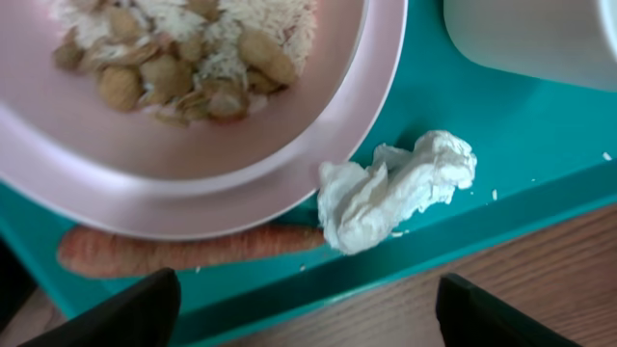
Along the approach direction, how far is the carrot located at <99, 254> past the fingertips?
Answer:
About 1.4 inches.
The carrot located at <99, 254> is on the left or the right of the end effector?
Answer:
Left.
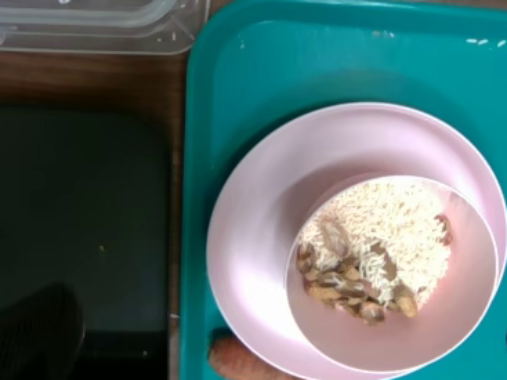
Along the approach direction, how far is the carrot past the fingertips?
Answer:
About 4.9 inches.
The carrot is on the left or the right of the end effector?
Answer:
Left.
